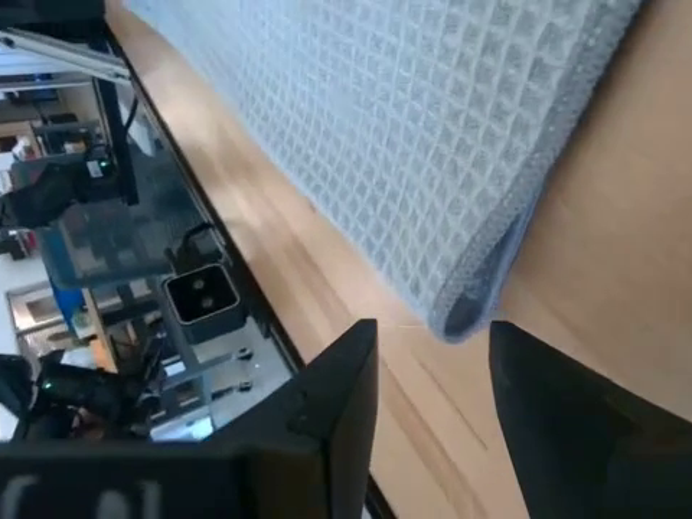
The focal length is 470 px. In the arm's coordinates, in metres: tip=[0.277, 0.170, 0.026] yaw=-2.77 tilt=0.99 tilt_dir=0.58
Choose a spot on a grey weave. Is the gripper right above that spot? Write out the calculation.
Grey weave: pixel (407, 100)
Going straight down, the gripper lands at: (543, 293)
Offset right in the image ≈ -0.055 m
Offset up in the image ≈ 0.042 m
Image right, in the arm's axes = (cos(yaw), sin(yaw)) = (cos(-2.77), sin(-2.77)) = (-0.932, -0.363)
Image up, in the arm's axes = (-sin(yaw), cos(yaw)) = (0.363, -0.932)
Move = offset right · image right + offset up · image up = -0.055 · (-0.932, -0.363) + 0.042 · (0.363, -0.932) = (0.067, -0.019) m
Goal = tip + move = (0.277, 0.170) + (0.067, -0.019) = (0.344, 0.151) m
Length of the move = √(0.067² + (-0.019)²) = 0.070 m
Lined up (within 0.02 m)? 0.070 ≥ 0.02, so no
